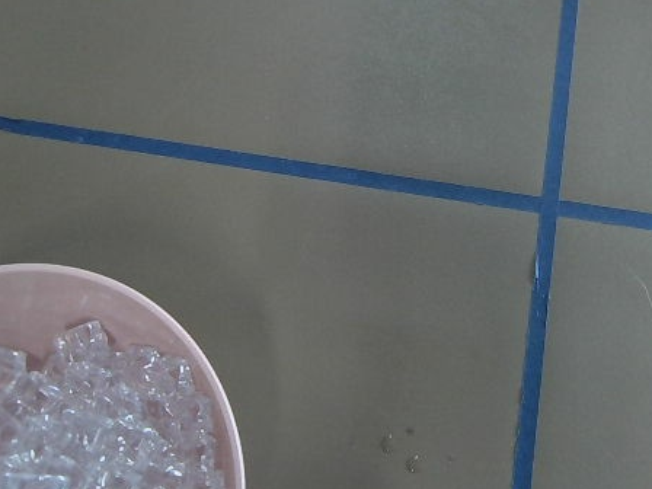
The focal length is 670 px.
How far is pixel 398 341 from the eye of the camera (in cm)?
38.4

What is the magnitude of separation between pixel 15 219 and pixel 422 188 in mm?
248

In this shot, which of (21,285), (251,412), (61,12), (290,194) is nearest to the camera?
(21,285)

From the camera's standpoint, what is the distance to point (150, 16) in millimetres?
441

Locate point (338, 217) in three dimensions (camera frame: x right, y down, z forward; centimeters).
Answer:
(0.7, -1.6, 40.2)

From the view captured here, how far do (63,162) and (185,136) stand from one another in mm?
77

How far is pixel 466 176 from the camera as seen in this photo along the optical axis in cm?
40.3

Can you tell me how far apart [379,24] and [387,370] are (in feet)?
0.72

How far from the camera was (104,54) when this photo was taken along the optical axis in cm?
43.6

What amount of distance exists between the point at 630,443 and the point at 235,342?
0.22 metres

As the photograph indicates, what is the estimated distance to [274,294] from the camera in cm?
39.4

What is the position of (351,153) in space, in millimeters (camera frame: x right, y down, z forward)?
(16, -56, 411)

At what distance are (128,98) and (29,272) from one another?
0.16 metres

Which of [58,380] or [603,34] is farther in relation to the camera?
[603,34]

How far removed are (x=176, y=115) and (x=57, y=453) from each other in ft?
0.68

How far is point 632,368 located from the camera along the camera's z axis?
372mm

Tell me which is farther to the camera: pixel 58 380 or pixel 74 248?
pixel 74 248

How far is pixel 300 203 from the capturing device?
0.41 metres

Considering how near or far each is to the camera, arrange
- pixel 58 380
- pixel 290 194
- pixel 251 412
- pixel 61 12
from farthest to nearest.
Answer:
pixel 61 12 > pixel 290 194 > pixel 251 412 > pixel 58 380

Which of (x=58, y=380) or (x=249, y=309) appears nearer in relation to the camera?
(x=58, y=380)

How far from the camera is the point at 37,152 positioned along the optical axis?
424mm

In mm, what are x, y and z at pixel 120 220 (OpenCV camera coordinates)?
(-124, -15, 410)

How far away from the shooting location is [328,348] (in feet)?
1.26
